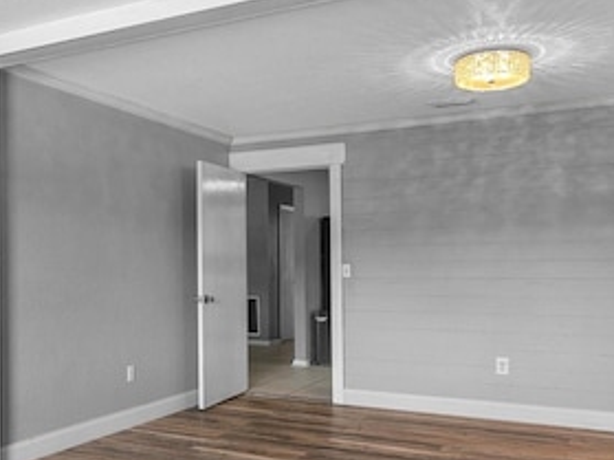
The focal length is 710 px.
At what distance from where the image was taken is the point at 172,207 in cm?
565

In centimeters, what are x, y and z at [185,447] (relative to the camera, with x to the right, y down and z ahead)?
(-78, 139, 443)

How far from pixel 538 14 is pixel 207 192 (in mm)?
2886

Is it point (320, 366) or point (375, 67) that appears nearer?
point (375, 67)

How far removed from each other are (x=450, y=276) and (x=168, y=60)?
9.27 feet

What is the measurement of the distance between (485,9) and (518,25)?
0.32 metres

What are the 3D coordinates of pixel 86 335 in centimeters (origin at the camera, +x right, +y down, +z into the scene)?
(-148, 71, 462)

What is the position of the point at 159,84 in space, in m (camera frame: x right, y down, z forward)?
(-0.98, -0.95, 4.63)

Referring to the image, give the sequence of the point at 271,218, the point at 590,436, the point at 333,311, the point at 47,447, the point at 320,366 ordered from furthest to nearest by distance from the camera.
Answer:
the point at 271,218, the point at 320,366, the point at 333,311, the point at 590,436, the point at 47,447

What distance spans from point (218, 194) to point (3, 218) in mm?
2105

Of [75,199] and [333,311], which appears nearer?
[75,199]

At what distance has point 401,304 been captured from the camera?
19.2ft

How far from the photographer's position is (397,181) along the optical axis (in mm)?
5912

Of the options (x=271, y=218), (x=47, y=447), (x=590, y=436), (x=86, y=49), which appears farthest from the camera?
(x=271, y=218)

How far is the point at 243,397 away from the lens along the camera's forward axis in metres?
6.15

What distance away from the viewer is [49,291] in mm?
4327

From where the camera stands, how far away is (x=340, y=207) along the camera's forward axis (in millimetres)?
6088

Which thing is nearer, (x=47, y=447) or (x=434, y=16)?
(x=434, y=16)

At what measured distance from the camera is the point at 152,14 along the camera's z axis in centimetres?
314

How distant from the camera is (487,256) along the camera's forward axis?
562cm

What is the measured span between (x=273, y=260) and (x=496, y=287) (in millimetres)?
5556

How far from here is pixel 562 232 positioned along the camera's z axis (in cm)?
542

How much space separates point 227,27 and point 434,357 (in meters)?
3.23
